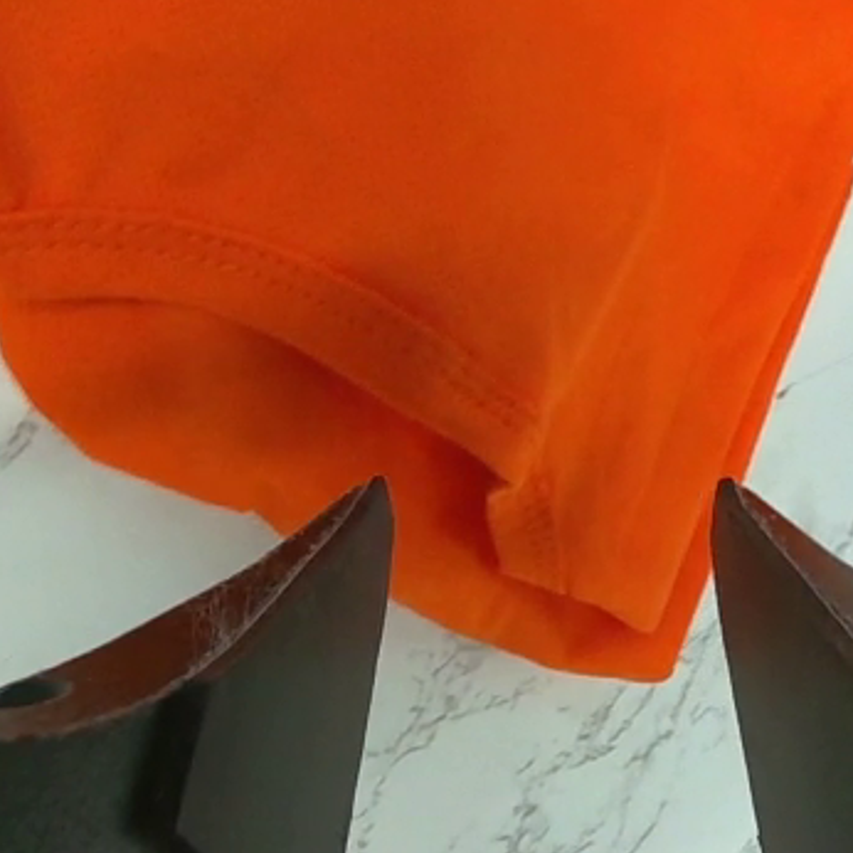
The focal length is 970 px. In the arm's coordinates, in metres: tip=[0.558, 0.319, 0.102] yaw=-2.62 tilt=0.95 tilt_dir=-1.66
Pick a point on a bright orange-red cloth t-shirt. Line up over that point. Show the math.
Bright orange-red cloth t-shirt: at (358, 134)
Where the gripper would land: (393, 467)
Gap right in the picture ≈ -0.009 m
Gap up in the picture ≈ 0.061 m
Picture right, in the arm's axes = (cos(yaw), sin(yaw)) = (cos(-2.62), sin(-2.62)) = (-0.867, -0.498)
Picture up, in the arm's axes = (-sin(yaw), cos(yaw)) = (0.498, -0.867)
Move = gap right · picture right + gap up · picture up = -0.009 · (-0.867, -0.498) + 0.061 · (0.498, -0.867) = (0.038, -0.048) m
New position = tip + move = (0.558, 0.319) + (0.038, -0.048) = (0.596, 0.271) m
Length of the move = √(0.038² + (-0.048)²) = 0.061 m
Lined up before moving (within 0.02 m)? 0.061 ≥ 0.02, so no
